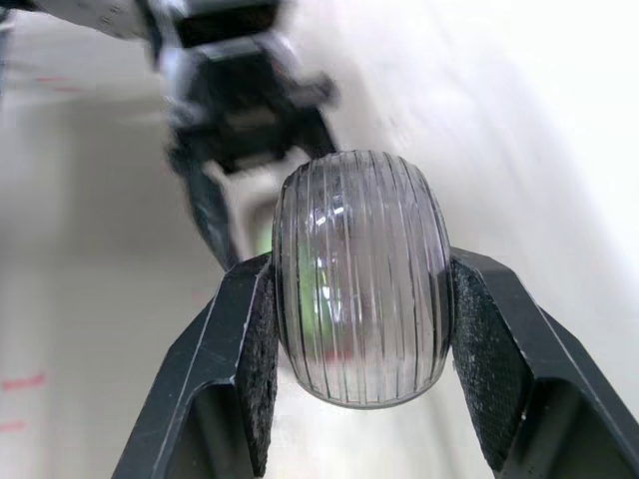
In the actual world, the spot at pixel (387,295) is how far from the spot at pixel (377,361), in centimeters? 1.5
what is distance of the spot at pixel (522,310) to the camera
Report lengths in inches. 2.6
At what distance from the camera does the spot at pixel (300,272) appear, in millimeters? 87
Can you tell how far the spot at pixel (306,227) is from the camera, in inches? 3.5
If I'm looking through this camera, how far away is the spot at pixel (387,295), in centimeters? 8.4
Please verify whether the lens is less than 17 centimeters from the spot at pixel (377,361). yes
